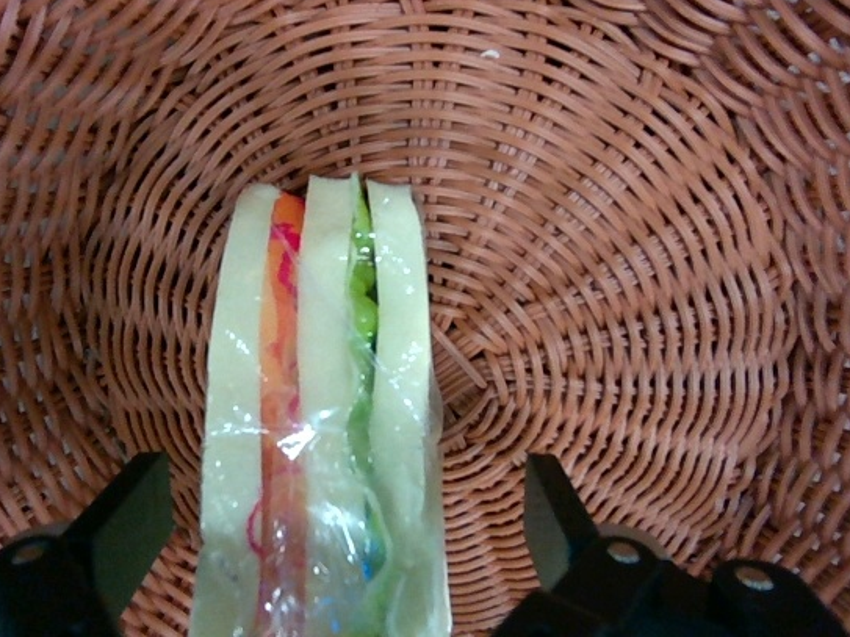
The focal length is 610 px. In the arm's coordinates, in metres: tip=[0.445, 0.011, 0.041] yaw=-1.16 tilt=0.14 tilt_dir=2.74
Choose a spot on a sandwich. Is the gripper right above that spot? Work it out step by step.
Sandwich: at (324, 418)
Where the gripper would land: (351, 463)
Gap right in the image ~ 0.001 m
Gap up in the image ~ 0.029 m
Image right, in the arm's axes = (cos(yaw), sin(yaw)) = (cos(-1.16), sin(-1.16)) = (0.399, -0.917)
Image up, in the arm's axes = (-sin(yaw), cos(yaw)) = (0.917, 0.399)
Move = gap right * image right + gap up * image up = 0.001 * (0.399, -0.917) + 0.029 * (0.917, 0.399) = (0.027, 0.011) m
Goal = tip + move = (0.445, 0.011) + (0.027, 0.011) = (0.472, 0.022) m
Length of the move = sqrt(0.027**2 + 0.011**2) = 0.029 m
Lined up (within 0.02 m)? 0.029 >= 0.02, so no
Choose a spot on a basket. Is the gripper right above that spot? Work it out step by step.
Basket: at (642, 197)
Where the gripper would land: (351, 463)
Gap right in the image ~ 0.077 m
Gap up in the image ~ 0.068 m
Image right, in the arm's axes = (cos(yaw), sin(yaw)) = (cos(-1.16), sin(-1.16)) = (0.399, -0.917)
Image up, in the arm's axes = (-sin(yaw), cos(yaw)) = (0.917, 0.399)
Move = gap right * image right + gap up * image up = 0.077 * (0.399, -0.917) + 0.068 * (0.917, 0.399) = (0.093, -0.043) m
Goal = tip + move = (0.445, 0.011) + (0.093, -0.043) = (0.538, -0.032) m
Length of the move = sqrt(0.093**2 + (-0.043)**2) = 0.102 m
Lined up (within 0.02 m)? 0.102 >= 0.02, so no
